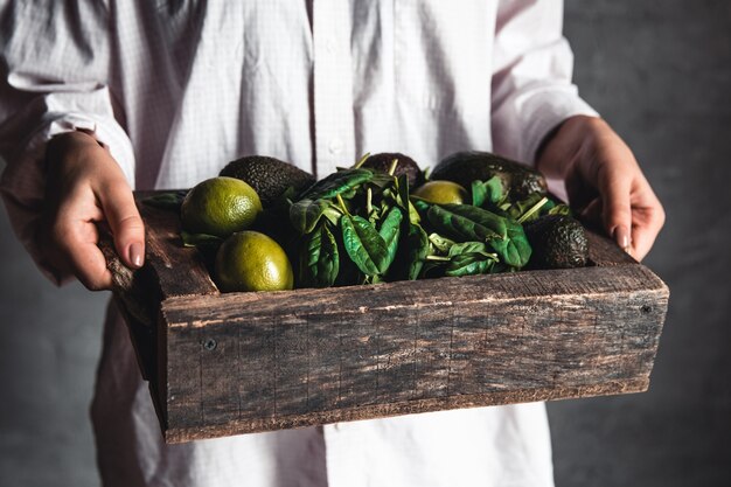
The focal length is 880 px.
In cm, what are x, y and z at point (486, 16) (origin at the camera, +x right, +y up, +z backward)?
(16, 29, -114)

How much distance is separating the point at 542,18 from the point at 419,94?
222mm

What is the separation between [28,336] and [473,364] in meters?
1.30

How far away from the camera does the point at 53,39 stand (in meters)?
1.08

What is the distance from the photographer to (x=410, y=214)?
0.80 meters

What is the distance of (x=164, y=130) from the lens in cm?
113

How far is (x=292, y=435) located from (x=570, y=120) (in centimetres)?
52

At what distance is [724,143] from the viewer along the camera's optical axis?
6.50ft

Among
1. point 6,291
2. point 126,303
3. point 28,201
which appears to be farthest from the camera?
point 6,291

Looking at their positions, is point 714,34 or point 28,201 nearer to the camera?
point 28,201

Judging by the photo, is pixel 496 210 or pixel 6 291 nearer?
pixel 496 210

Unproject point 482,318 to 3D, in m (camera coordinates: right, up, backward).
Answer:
(0.10, -0.06, -0.72)

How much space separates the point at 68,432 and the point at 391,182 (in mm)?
1318

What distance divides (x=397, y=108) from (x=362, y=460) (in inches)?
17.6

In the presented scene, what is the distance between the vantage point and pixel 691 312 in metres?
2.07

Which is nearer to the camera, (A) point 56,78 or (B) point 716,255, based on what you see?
(A) point 56,78

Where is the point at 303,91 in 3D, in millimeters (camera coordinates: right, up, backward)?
(-77, 187, -1087)

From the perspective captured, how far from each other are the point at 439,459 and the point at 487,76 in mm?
502

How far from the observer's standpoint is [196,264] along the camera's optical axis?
730mm

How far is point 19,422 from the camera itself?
5.99ft

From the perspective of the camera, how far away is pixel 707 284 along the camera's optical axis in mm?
2070

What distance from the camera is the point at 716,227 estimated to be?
6.68 feet

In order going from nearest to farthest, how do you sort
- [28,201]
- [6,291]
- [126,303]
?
[126,303], [28,201], [6,291]
